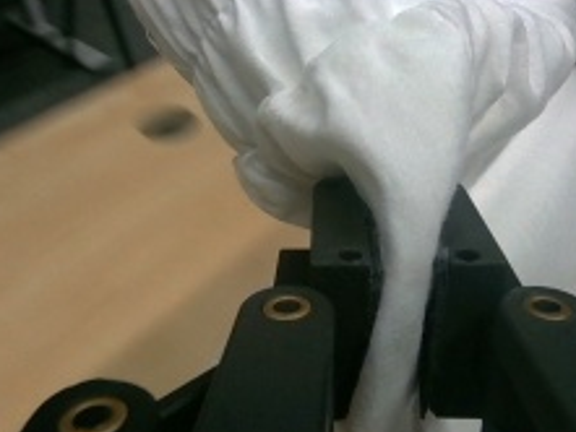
Which is nearer in depth, the spot at pixel (332, 136) or the spot at pixel (496, 420)?
spot at pixel (496, 420)
At what distance from the camera does the spot at pixel (496, 269) appear? [cm]
7.7
Does the camera see the spot at pixel (225, 1) from a shorter distance than the spot at pixel (371, 316)? (Y/N)
N
How far would I have to move to get from the spot at pixel (368, 196) to the spot at pixel (496, 420) in a straight line? [cm]
4.1
Give an estimate of the distance between the spot at pixel (496, 269) and the spot at pixel (332, 136). [cm]
3.7
Need depth of the spot at pixel (368, 196) from the camera. [cm]
9.6
Find the distance between the spot at pixel (394, 420) and the camera. [cm]
8.7
